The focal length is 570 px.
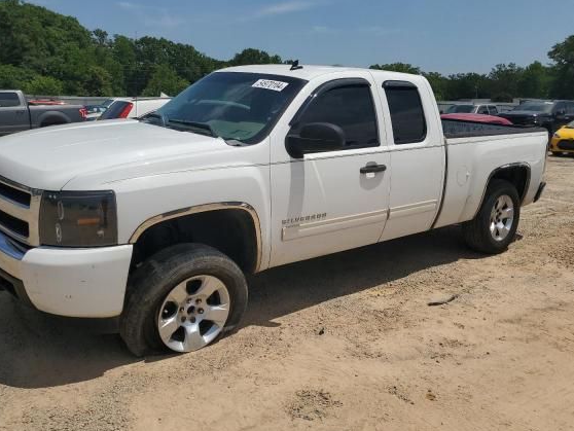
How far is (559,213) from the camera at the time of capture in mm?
8568

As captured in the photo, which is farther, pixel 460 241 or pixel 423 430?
pixel 460 241

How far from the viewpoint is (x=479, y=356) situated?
3965 mm

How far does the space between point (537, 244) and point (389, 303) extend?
2883 millimetres

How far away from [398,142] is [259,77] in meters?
1.29

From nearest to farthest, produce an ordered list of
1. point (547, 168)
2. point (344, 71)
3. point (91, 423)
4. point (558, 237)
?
point (91, 423)
point (344, 71)
point (558, 237)
point (547, 168)

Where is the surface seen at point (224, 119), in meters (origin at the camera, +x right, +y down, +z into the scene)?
(-0.47, -0.72, 4.27)

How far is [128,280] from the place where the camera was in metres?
3.53

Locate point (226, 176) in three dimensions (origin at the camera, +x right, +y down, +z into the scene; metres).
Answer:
(-0.39, -0.26, 3.70)

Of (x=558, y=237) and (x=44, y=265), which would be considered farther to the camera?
(x=558, y=237)

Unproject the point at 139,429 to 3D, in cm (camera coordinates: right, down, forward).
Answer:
(-78, 113, 299)

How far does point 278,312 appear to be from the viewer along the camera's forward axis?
460 centimetres

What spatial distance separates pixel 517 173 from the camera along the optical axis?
6.46 metres

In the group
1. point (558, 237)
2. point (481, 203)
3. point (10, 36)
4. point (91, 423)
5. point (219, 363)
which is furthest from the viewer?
point (10, 36)

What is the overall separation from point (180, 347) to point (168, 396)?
1.59ft

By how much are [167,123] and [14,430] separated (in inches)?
96.4

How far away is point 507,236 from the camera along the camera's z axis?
638cm

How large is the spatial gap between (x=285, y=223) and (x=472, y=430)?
181 centimetres

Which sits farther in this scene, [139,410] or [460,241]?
[460,241]

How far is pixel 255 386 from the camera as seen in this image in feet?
11.3

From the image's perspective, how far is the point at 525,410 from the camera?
332 cm

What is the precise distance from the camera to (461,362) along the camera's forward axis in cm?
386

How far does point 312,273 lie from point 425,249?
1.68 meters
